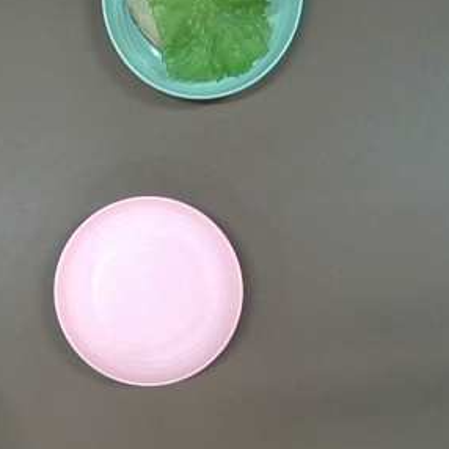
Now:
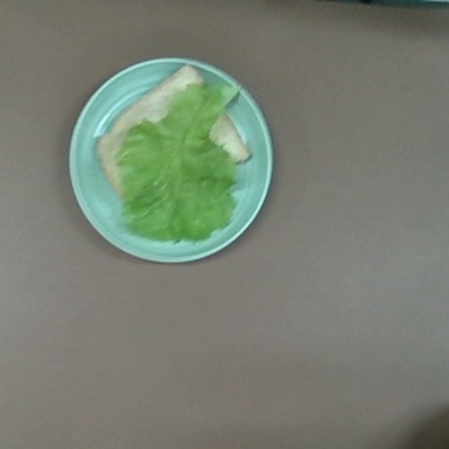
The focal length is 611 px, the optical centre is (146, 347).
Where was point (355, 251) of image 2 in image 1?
[402, 55]
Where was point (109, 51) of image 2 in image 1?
out of view
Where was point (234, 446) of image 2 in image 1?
[307, 274]
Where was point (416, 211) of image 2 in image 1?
out of view
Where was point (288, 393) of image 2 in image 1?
[352, 212]
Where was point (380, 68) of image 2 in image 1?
out of view
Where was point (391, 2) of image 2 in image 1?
out of view
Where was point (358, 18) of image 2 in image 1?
out of view
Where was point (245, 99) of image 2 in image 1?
out of view
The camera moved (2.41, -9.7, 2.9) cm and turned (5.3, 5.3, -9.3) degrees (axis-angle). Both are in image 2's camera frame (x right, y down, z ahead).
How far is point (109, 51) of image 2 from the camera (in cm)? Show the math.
Same point in image 1: out of view, so can't triangulate
Depth by eye ≈ 60.9 cm
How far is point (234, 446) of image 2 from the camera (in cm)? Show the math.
Same point in image 1: (307, 274)
Lens distortion: small
Without the rotation = (307, 274) rotated by (-5.3, -5.3, 9.3) degrees = (252, 353)
Disparity in y = 353 - 446 = -93 px
Pixels from centre = 353 - 347 = 6 px
Depth = (focal length * move down - pixels from centre * move ahead) / disparity = (611 * (-9.7) - 6 * 2.9) / (-93) = (-5926.7 - 17.4) / (-93) = -5944.1 / (-93) = 63.9 cm
